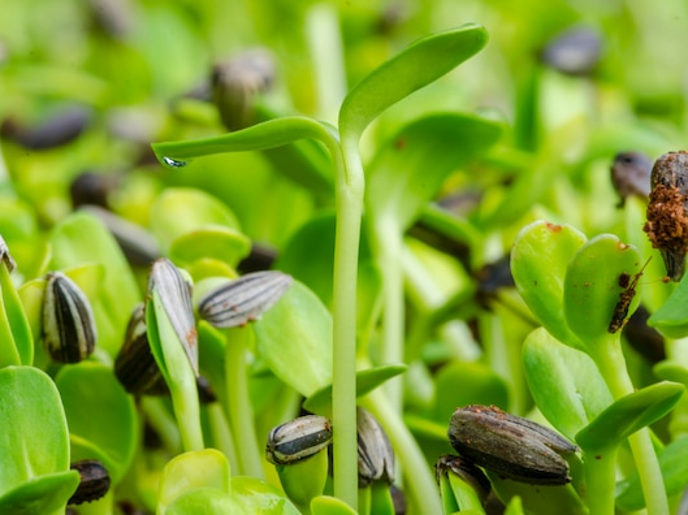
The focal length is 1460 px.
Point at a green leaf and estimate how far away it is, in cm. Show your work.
Position in the image: (247, 139)
Endpoints: (156, 154), (330, 126)
Apparent span = sqrt((330 - 156)^2 + (154 - 126)^2) = 176 px
Actual span ≈ 1.7 cm
Distance from the camera = focal length * actual span / apparent span = 1460 * 1.7 / 176 = 14.1 cm
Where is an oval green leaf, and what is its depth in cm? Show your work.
Position in the image: (407, 74)
Endpoints: (338, 121), (481, 26)
Apparent span = sqrt((481 - 338)^2 + (121 - 26)^2) = 172 px
Actual span ≈ 1.6 cm
Distance from the camera = focal length * actual span / apparent span = 1460 * 1.6 / 172 = 13.6 cm
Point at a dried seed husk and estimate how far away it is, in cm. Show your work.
Position in the image: (510, 445)
Endpoints: (450, 422), (568, 468)
Apparent span = sqrt((568 - 450)^2 + (468 - 422)^2) = 127 px
Actual span ≈ 1.2 cm
Distance from the camera = focal length * actual span / apparent span = 1460 * 1.2 / 127 = 13.8 cm
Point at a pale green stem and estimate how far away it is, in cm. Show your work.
Position in the image: (345, 323)
Endpoints: (342, 500), (347, 141)
Apparent span = sqrt((347 - 342)^2 + (500 - 141)^2) = 359 px
Actual span ≈ 3.5 cm
Distance from the camera = focal length * actual span / apparent span = 1460 * 3.5 / 359 = 14.2 cm
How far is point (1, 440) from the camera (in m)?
0.139
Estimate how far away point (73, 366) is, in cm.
15.9
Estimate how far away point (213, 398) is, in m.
0.161
